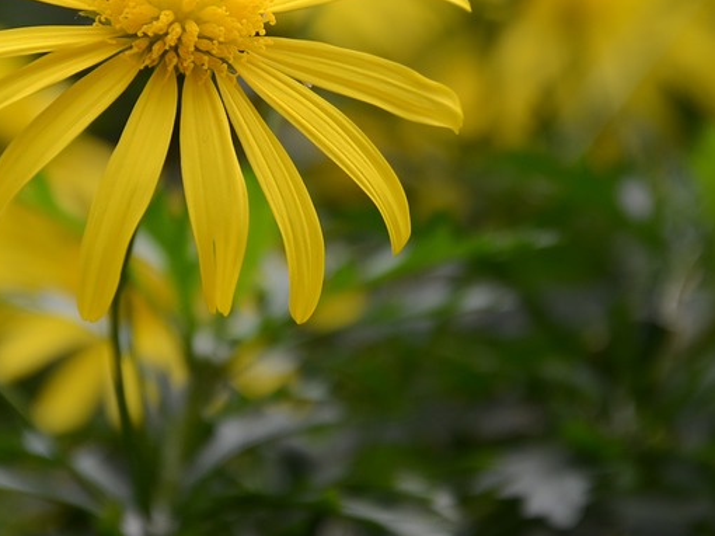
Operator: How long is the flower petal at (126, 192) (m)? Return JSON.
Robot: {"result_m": 0.02}
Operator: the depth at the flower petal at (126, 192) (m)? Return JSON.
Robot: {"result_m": 0.17}
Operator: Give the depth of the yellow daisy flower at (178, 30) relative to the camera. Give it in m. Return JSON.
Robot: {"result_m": 0.18}
